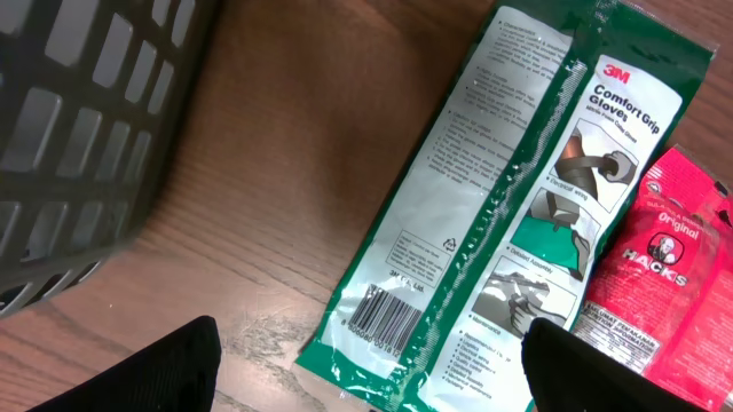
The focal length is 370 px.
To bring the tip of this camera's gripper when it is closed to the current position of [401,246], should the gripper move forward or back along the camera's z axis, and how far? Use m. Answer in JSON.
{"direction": "forward", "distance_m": 0.130}

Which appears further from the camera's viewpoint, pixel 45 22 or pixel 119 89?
pixel 119 89

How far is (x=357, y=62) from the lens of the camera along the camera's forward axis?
0.772 ft

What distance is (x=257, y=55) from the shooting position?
0.23 metres

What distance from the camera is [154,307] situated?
23.0cm

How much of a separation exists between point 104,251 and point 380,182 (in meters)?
0.16

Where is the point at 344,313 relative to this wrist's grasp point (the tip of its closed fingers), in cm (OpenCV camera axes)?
(-1.2, 2.8, 12.9)

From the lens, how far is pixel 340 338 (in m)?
0.22

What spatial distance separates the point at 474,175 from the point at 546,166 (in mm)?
43

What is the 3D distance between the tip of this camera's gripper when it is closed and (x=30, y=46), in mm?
126

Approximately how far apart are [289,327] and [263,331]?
16 mm

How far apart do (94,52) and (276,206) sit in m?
0.12

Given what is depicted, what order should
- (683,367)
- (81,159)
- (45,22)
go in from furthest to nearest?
(683,367) > (81,159) > (45,22)

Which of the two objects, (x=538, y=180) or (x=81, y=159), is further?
(x=538, y=180)

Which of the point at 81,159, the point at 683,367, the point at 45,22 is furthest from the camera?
the point at 683,367

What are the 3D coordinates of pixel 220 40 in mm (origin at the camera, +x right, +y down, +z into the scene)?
(-91, -106, 232)

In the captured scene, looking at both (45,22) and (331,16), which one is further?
(331,16)

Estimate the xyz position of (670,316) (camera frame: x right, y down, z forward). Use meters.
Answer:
(0.174, 0.061, 0.210)

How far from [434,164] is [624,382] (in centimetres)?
17.4

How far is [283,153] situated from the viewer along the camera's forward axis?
23.3 centimetres

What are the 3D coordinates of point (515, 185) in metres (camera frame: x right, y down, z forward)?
(0.089, -0.014, 0.222)

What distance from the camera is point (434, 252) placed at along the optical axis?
0.22 meters

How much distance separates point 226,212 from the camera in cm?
23.2

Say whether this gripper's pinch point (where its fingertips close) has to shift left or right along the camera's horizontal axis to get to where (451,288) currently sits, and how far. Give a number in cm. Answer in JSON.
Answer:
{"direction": "right", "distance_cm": 5.2}

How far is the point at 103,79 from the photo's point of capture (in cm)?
14.1

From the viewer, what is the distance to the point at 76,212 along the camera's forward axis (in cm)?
15.5

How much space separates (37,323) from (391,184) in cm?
23.3
